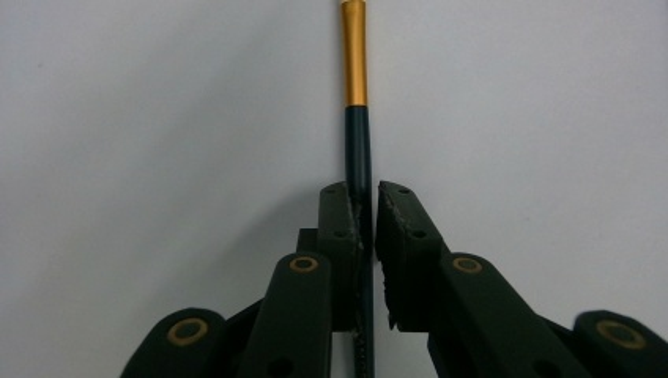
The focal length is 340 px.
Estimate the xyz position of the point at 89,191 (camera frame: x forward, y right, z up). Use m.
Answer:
(0.109, -0.079, -0.001)

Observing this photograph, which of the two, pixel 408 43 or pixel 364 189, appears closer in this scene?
pixel 364 189

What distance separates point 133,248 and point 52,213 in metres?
0.028

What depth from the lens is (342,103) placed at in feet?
0.381

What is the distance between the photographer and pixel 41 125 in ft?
0.359

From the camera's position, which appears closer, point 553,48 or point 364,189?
point 364,189

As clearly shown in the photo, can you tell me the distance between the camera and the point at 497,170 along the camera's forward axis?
118mm

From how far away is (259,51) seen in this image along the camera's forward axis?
0.379 feet

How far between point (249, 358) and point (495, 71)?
0.120 metres

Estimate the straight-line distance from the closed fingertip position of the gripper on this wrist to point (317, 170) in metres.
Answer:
0.020

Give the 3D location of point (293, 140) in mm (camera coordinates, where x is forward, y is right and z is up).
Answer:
(114, -13, 16)

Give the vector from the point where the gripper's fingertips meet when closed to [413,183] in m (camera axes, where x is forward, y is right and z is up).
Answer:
(0.003, 0.017, 0.009)

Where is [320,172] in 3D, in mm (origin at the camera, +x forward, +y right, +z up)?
(114, -4, 6)

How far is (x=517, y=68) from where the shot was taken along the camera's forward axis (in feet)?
0.397

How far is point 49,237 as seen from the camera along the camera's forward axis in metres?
0.107

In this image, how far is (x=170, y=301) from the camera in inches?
4.28

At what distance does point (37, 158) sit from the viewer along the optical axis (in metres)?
0.109

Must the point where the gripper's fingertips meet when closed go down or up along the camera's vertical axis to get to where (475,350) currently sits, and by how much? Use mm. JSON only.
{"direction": "down", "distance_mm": 18}

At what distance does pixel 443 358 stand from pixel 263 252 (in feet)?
0.210

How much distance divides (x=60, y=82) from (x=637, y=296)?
20.9 cm

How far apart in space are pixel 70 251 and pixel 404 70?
12.5cm

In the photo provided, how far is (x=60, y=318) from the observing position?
0.348 ft

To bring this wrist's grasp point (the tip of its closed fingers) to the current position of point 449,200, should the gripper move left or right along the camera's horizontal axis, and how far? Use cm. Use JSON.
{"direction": "right", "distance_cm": 3.0}

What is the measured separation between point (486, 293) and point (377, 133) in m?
0.068
